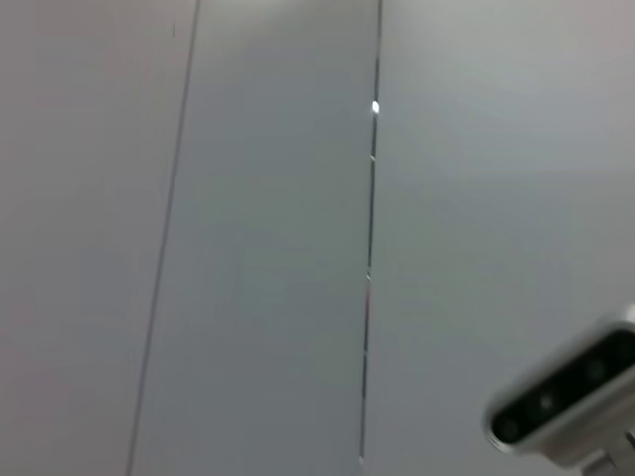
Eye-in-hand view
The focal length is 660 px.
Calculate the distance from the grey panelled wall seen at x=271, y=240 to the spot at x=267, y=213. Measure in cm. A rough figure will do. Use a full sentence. The segment joining the grey panelled wall seen at x=271, y=240 and the spot at x=267, y=213 has a length of 3 centimeters.
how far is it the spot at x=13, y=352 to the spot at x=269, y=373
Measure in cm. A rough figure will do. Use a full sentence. The spot at x=13, y=352 and the spot at x=269, y=373 are 30 centimeters apart.
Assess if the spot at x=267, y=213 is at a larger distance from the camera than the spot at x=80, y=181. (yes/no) yes
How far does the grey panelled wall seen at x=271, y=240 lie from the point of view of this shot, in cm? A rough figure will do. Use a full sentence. The camera is separated from the grey panelled wall seen at x=271, y=240 by 67 centimeters.
